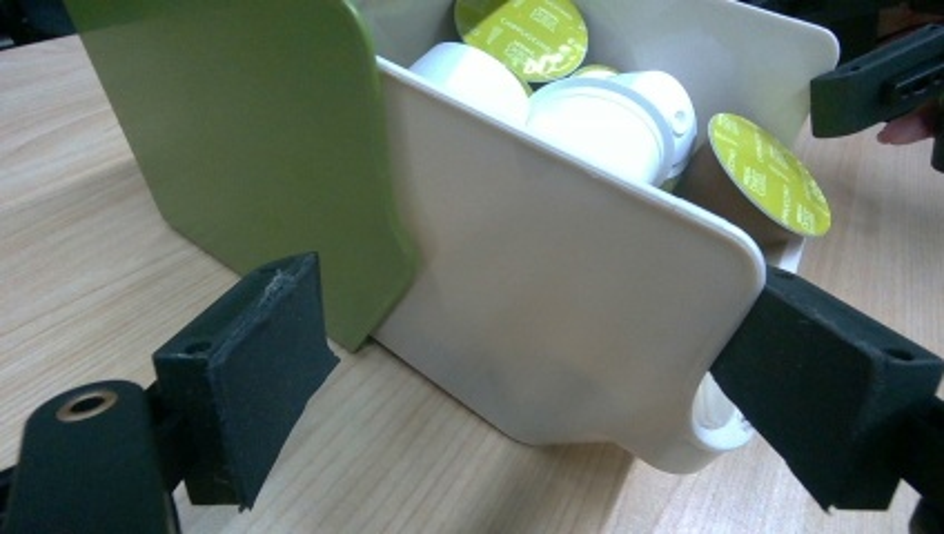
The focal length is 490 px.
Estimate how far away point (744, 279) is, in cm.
7.2
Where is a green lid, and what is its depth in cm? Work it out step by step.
Pixel: (528, 32)
Endpoints: (466, 41), (586, 41)
Size in the image = 586 − 466 = 120 px
True size ≈ 4.7 cm
Depth = focal length × true size ÷ size in the image = 490 × 4.7 ÷ 120 = 19.2 cm
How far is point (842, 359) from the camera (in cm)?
6.4
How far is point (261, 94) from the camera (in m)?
0.124
